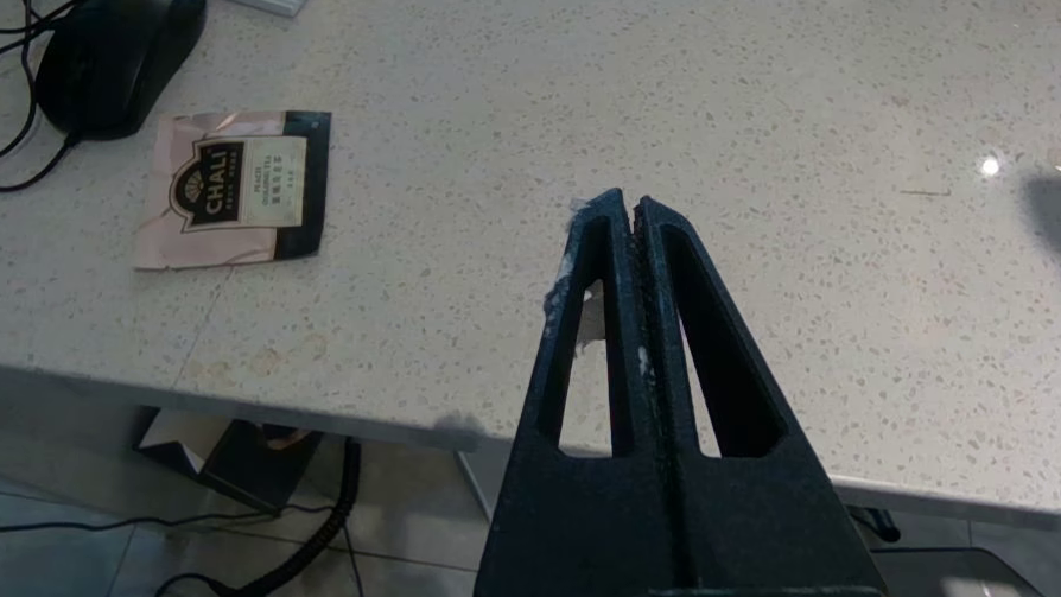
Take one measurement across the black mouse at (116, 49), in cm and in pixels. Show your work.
Real size ≈ 6.4 cm
Edge pixels: (66, 15), (166, 83)
Size in the image = sqrt((166 - 66)^2 + (83 - 15)^2) = 121 px
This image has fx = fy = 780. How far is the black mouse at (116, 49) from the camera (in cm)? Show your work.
Distance from the camera = focal length * real size / size in the image = 780 * 6.4 / 121 = 41.3 cm
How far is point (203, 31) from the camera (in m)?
0.443
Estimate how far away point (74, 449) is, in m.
0.788
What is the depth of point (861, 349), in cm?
35.0
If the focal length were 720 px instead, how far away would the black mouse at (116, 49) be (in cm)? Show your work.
Distance from the camera = focal length * real size / size in the image = 720 * 6.4 / 121 = 38.1 cm
